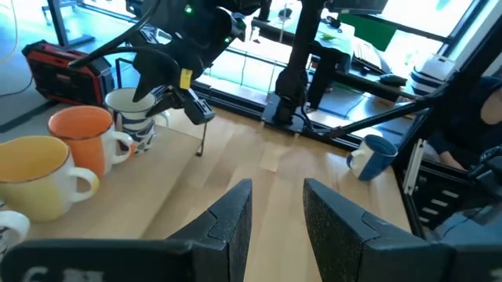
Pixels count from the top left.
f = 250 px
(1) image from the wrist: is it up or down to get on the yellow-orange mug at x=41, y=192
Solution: down
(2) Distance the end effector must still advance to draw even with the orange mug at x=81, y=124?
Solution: around 29.5cm
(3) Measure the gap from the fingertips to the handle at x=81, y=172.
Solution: around 33.5cm
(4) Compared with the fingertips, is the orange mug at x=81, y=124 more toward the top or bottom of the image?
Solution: top
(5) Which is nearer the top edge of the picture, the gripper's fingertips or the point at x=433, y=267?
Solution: the gripper's fingertips
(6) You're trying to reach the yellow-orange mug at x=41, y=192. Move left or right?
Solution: left
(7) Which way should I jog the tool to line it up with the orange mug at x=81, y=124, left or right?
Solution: left
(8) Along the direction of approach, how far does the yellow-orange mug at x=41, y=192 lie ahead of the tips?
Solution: around 17.8cm
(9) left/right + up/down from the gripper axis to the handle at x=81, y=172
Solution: 24.3cm to the left, 9.7cm down
